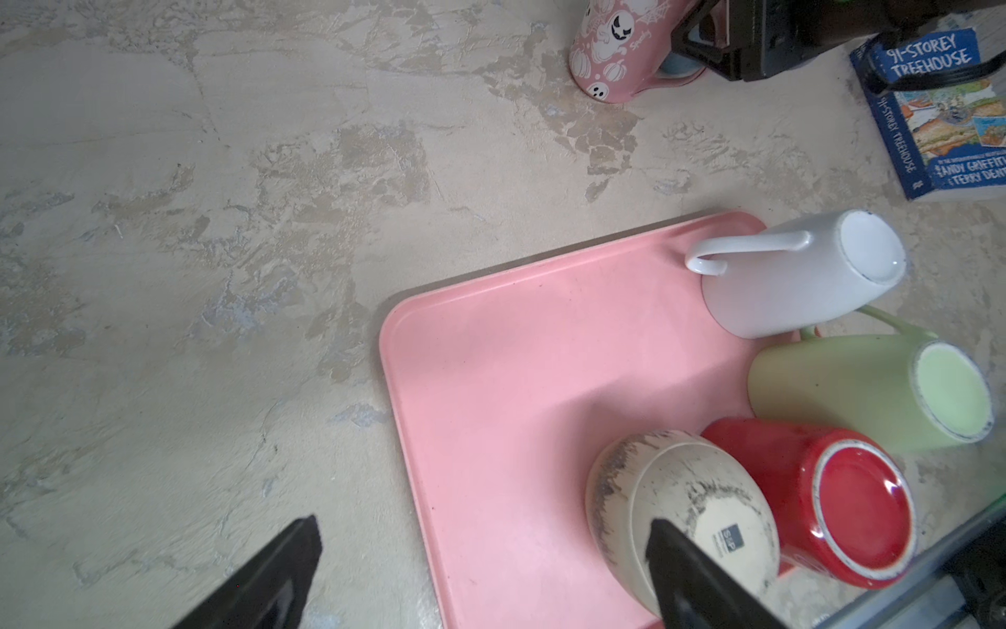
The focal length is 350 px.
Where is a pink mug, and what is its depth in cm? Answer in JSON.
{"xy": [620, 49], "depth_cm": 30.7}
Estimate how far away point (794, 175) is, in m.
0.382
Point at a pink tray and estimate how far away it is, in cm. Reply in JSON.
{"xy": [560, 355], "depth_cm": 29.0}
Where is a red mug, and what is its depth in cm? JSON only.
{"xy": [833, 486], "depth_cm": 20.9}
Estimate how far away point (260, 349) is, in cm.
26.0
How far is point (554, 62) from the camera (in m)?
0.370
